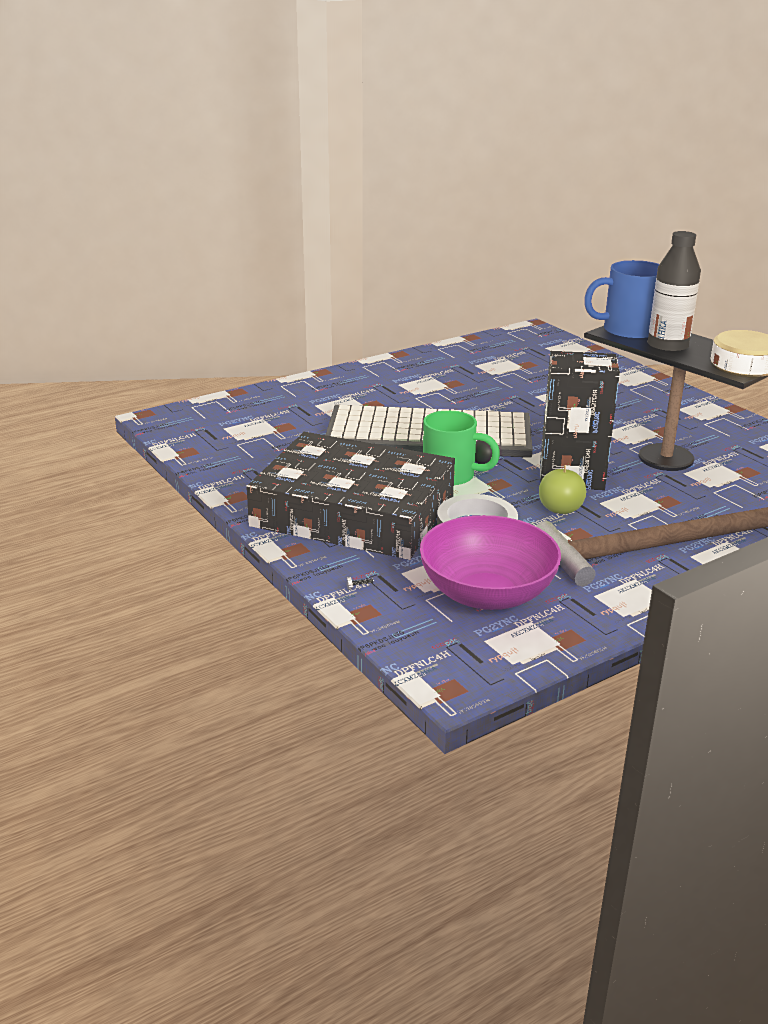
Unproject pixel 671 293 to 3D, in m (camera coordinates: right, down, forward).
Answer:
(0.376, -0.286, 1.392)

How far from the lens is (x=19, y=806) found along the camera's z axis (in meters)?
1.902

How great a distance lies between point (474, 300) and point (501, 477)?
223.2 cm

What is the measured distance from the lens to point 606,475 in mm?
1430

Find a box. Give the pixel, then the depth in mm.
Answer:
(580, 415), 1392 mm

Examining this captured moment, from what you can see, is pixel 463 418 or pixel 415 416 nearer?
pixel 463 418

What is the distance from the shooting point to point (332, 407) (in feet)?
5.493

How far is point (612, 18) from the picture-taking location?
3204 mm

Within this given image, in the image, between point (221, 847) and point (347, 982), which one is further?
point (221, 847)

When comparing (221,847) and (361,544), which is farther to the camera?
(221,847)

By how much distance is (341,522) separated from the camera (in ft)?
4.247

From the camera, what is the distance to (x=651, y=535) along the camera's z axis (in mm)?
1296

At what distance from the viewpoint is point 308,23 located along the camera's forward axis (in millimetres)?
2339

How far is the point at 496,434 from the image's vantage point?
1554 millimetres

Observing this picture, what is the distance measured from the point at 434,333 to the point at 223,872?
226.9 centimetres

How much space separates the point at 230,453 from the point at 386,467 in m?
0.279

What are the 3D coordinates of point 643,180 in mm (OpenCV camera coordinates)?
(842, -1076, 3454)

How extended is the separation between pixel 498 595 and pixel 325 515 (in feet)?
0.872
